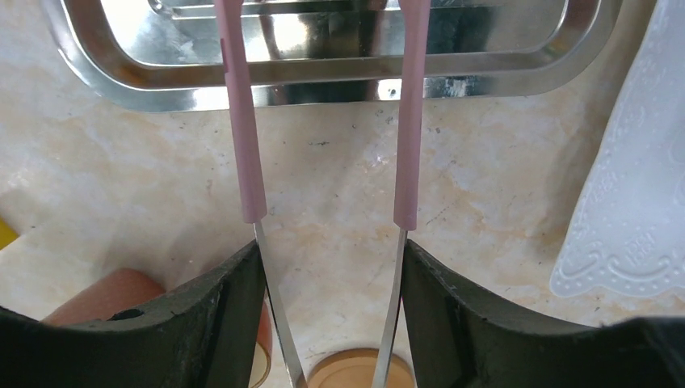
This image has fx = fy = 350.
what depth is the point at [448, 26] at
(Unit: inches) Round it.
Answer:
7 in.
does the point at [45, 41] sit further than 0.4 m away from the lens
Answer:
No.
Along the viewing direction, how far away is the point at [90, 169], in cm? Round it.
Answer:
20 cm.
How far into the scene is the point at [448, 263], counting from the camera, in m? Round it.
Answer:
0.24 m.
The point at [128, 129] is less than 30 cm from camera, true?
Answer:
Yes.
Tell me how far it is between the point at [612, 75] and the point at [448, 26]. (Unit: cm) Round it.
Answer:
10 cm.
